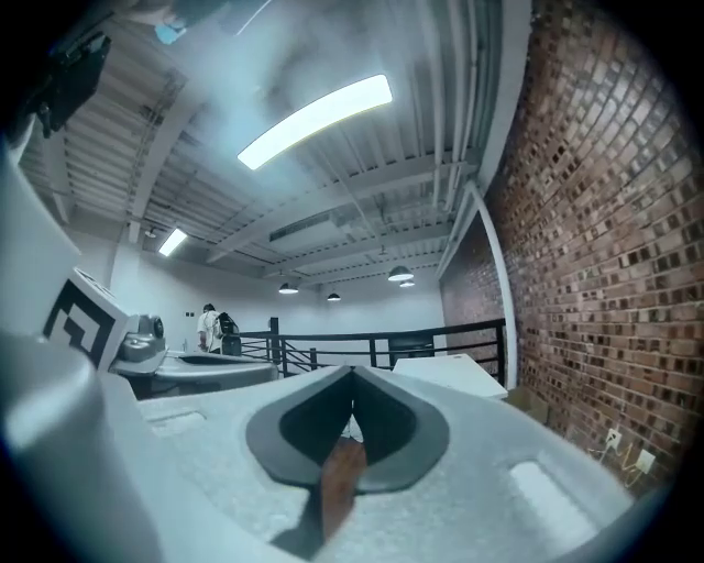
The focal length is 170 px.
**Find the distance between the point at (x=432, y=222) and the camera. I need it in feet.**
Around 10.9 feet

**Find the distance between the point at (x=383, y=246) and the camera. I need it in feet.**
Around 11.1 feet

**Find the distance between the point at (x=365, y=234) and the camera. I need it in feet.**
Around 12.3 feet

